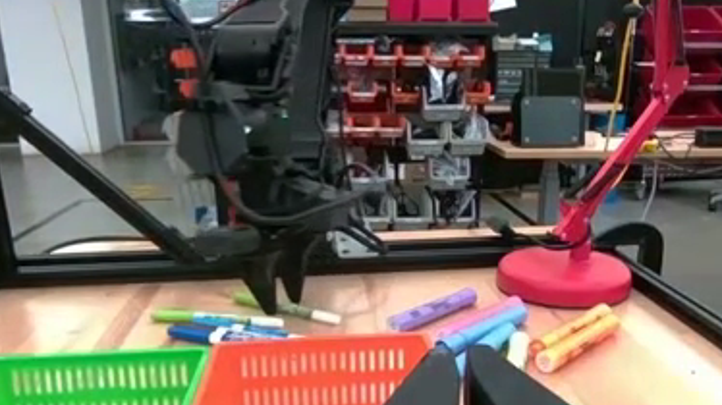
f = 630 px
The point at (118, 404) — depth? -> 0.42 metres
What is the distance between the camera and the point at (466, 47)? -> 2.22 metres
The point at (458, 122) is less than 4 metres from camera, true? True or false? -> true
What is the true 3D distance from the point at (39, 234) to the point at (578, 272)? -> 3.06 metres
